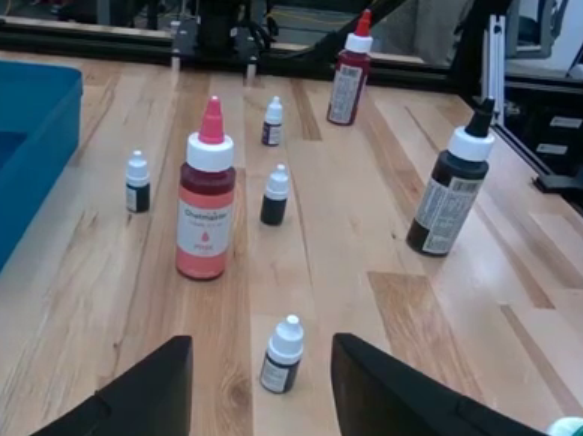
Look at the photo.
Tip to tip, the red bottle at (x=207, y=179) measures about 0.12 m.
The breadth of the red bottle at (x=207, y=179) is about 0.03 m.
